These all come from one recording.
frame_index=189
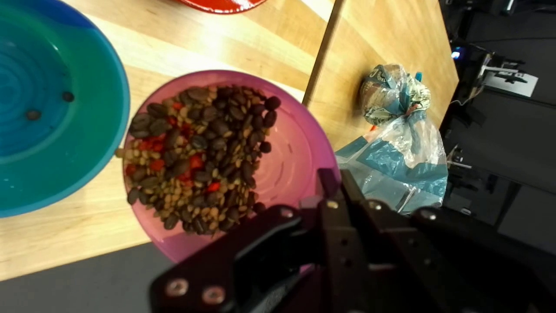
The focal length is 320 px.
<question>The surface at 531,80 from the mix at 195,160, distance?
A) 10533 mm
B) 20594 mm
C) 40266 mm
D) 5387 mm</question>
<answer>D) 5387 mm</answer>
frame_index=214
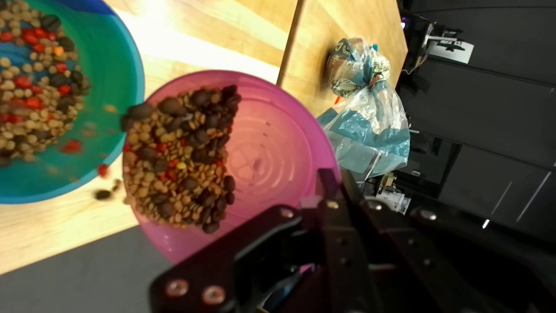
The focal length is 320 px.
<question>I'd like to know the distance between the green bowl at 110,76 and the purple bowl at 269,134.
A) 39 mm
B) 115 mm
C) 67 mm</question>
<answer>B) 115 mm</answer>
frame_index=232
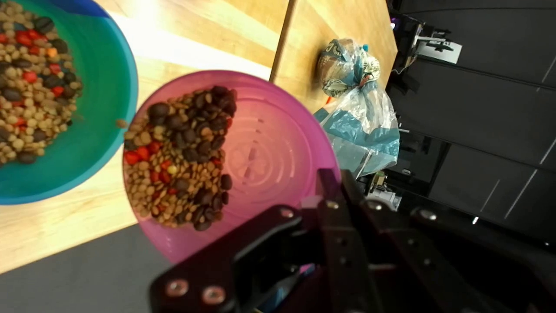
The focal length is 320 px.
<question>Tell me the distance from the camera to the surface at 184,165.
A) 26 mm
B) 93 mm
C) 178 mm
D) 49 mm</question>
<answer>C) 178 mm</answer>
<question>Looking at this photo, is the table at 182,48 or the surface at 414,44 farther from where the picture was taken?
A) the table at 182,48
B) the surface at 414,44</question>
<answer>B) the surface at 414,44</answer>
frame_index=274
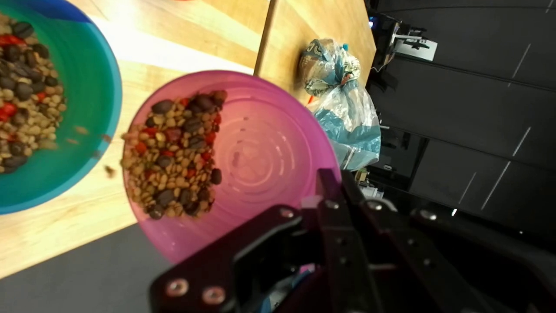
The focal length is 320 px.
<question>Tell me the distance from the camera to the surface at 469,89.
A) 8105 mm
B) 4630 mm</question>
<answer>B) 4630 mm</answer>
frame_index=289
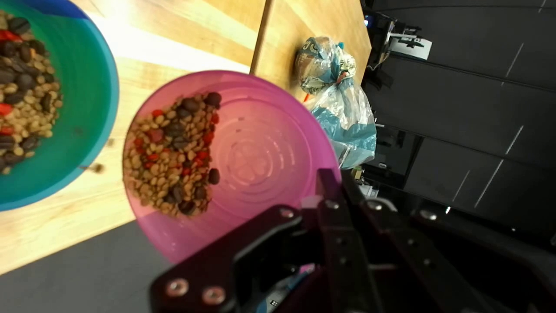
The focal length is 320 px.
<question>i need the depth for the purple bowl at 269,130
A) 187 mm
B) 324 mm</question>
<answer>A) 187 mm</answer>
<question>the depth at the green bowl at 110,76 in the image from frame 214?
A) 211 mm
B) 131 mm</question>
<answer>A) 211 mm</answer>
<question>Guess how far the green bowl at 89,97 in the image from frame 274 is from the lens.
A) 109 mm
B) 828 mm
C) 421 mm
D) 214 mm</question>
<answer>D) 214 mm</answer>
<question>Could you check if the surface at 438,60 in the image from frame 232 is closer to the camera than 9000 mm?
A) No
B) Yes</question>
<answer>B) Yes</answer>
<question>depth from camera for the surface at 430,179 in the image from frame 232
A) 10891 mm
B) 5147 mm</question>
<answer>B) 5147 mm</answer>
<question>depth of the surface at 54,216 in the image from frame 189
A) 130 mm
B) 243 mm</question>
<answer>B) 243 mm</answer>
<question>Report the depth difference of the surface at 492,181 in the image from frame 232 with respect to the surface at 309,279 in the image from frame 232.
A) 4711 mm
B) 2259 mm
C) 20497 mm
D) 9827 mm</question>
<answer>A) 4711 mm</answer>
